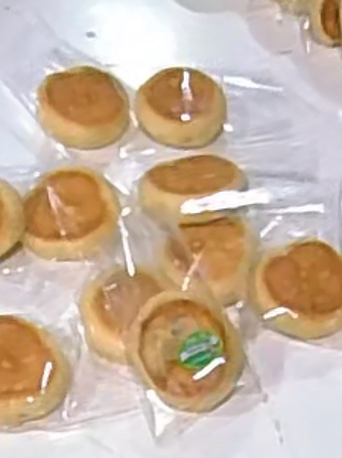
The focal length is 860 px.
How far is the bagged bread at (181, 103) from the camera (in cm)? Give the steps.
Edge pixels: (134, 108), (227, 108)
Actual size ≈ 9.8 cm
Size in the image = 227 - 134 = 93 px
Depth = focal length · actual size / size in the image = 860 · 9.8 / 93 = 90.6 cm
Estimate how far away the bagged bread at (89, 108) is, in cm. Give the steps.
Edge pixels: (36, 108), (129, 108)
Actual size ≈ 9.9 cm
Size in the image = 129 - 36 = 93 px
Depth = focal length · actual size / size in the image = 860 · 9.9 / 93 = 91.5 cm
